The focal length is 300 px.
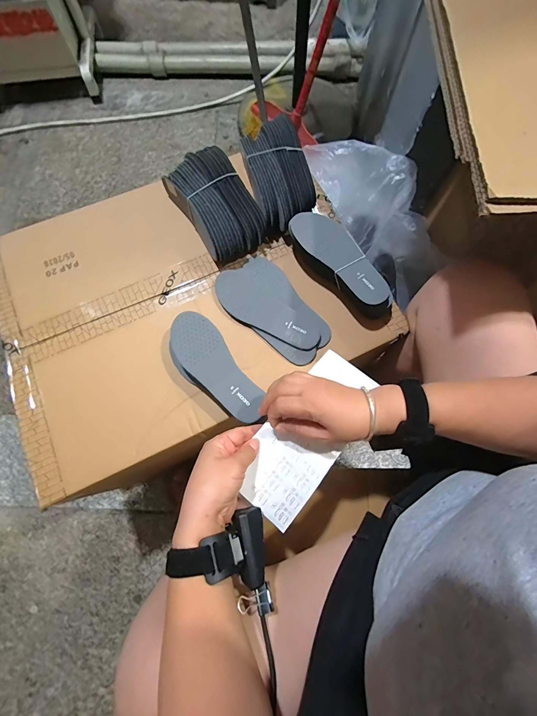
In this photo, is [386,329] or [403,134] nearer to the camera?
[386,329]

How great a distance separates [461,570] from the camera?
0.675 ft

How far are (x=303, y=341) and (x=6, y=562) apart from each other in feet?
2.735

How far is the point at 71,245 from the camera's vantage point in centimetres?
53.3

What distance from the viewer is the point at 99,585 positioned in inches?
26.20

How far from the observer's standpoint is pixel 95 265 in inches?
20.52

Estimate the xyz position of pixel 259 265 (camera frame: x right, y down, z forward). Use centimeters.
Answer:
(-1.5, -15.9, 51.8)

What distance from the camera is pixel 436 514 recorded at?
0.316 metres

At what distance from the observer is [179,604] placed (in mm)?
246

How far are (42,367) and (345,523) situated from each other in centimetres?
52.2

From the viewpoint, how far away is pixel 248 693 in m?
0.226

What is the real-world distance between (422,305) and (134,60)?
1.544 m

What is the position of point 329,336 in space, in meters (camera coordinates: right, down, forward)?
(0.098, -0.035, 0.486)

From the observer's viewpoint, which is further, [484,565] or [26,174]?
[26,174]

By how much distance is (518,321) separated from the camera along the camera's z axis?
365mm

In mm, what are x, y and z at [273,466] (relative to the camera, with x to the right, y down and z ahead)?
(6, 128, 355)

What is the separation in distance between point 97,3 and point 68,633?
229.8cm

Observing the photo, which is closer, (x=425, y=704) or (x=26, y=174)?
(x=425, y=704)

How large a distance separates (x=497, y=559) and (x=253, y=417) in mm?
280

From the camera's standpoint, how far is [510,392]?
292 millimetres

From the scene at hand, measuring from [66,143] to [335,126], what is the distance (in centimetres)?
99.6

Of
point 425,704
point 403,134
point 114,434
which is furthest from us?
point 403,134

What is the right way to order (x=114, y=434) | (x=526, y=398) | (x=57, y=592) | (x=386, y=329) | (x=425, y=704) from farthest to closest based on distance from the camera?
(x=57, y=592)
(x=386, y=329)
(x=114, y=434)
(x=526, y=398)
(x=425, y=704)
